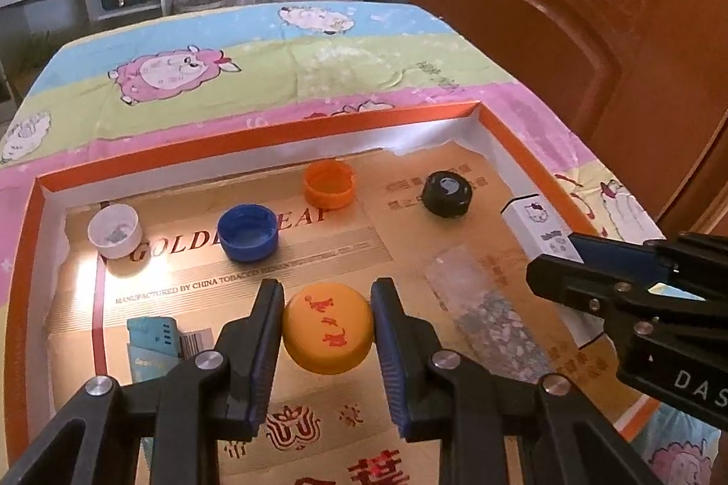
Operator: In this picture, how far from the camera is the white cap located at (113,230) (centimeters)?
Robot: 17.5 centimeters
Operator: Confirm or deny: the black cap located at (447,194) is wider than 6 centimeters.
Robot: nope
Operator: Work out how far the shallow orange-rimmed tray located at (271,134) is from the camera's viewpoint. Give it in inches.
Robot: 8.3 inches
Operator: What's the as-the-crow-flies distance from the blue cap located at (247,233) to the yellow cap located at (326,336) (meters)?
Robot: 0.090 meters
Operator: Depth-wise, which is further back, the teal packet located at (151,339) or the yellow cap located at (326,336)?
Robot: the teal packet
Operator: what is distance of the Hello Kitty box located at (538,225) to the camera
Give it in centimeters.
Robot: 15.4 centimeters
